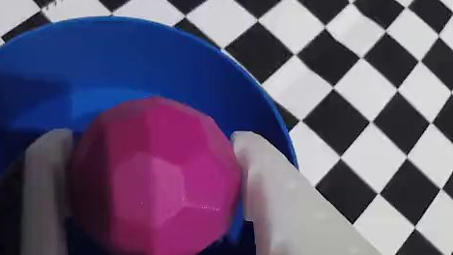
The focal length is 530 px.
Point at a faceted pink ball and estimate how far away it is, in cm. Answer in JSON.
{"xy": [155, 170], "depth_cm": 9.6}
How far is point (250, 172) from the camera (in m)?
0.105
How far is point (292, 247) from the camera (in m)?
0.079
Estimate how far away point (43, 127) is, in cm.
17.5
